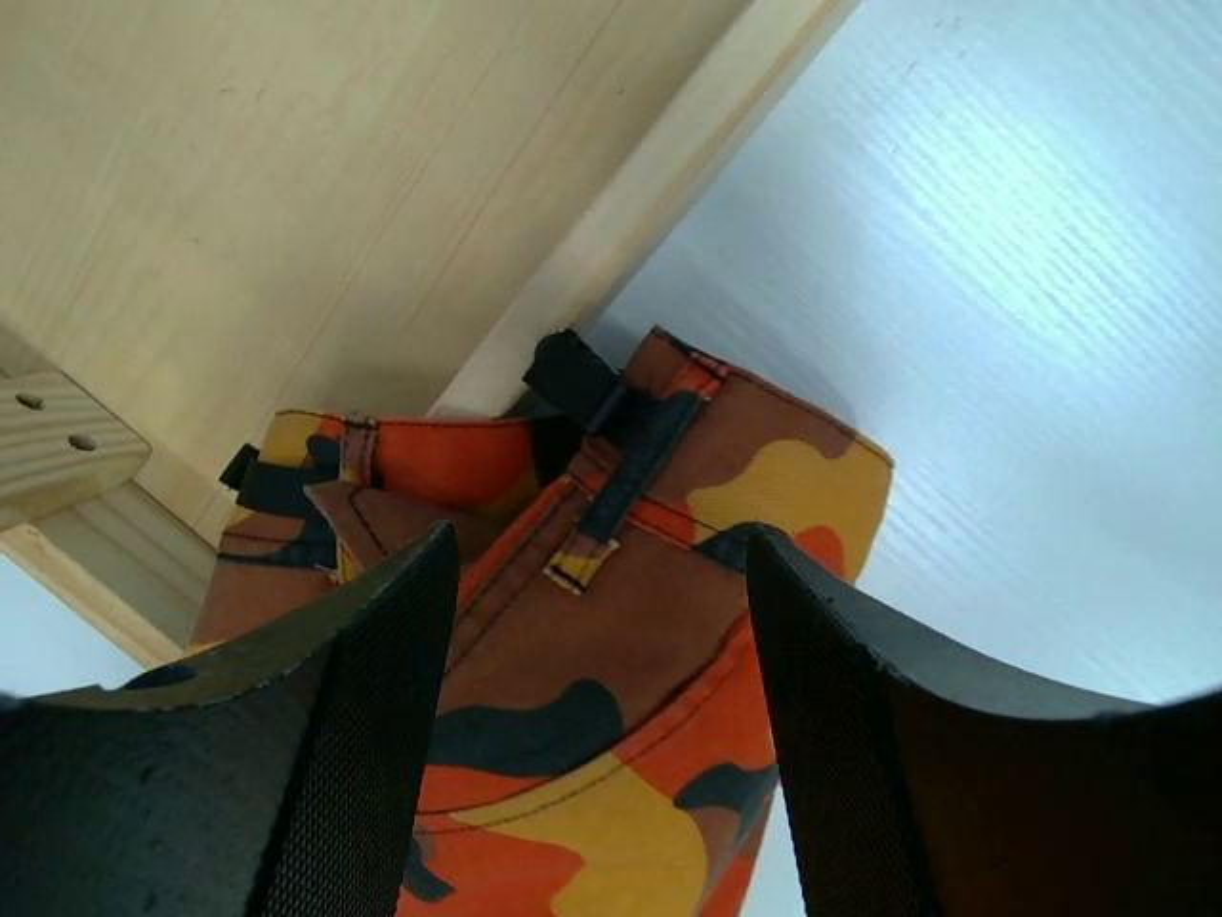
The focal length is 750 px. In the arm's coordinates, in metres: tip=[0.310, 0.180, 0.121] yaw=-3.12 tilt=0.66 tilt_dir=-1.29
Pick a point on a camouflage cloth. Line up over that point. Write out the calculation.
Camouflage cloth: pixel (600, 778)
Where the gripper would land: (631, 496)
Gap right in the image ~ -0.005 m
Gap up in the image ~ -0.074 m
Image right, in the arm's axes = (cos(yaw), sin(yaw)) = (cos(-3.12), sin(-3.12)) = (-1.000, -0.022)
Image up, in the arm's axes = (-sin(yaw), cos(yaw)) = (0.022, -1.000)
Move = gap right * image right + gap up * image up = -0.005 * (-1.000, -0.022) + (-0.074) * (0.022, -1.000) = (0.003, 0.074) m
Target = tip + move = (0.310, 0.180) + (0.003, 0.074) = (0.313, 0.254) m
Distance to move = sqrt(0.003**2 + 0.074**2) = 0.074 m
Lined up before moving (within 0.02 m)? 0.074 >= 0.02, so no
